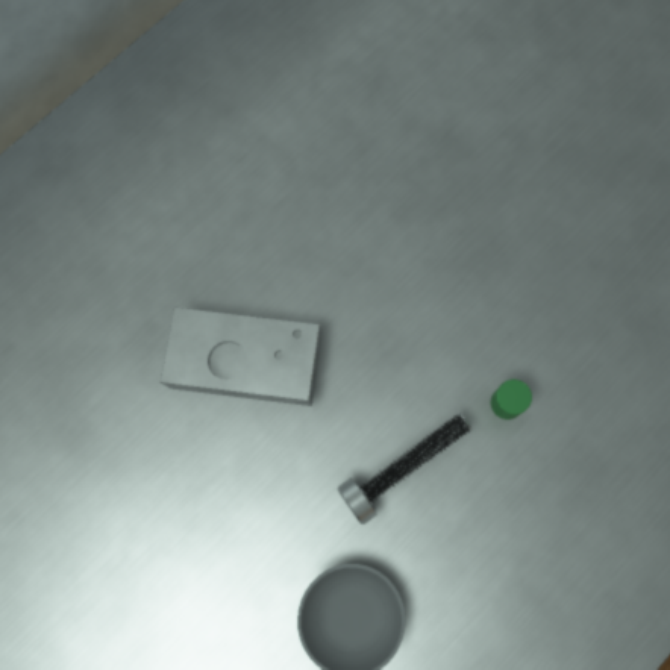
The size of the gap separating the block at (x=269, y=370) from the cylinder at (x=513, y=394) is 15 cm.
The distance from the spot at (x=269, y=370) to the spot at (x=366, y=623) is 22 cm.
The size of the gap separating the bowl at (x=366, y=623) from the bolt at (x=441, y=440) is 3 cm.
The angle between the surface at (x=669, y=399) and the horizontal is 0 deg.
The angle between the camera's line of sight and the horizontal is 78 deg.
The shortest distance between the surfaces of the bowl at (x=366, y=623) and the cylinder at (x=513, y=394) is 16 cm.
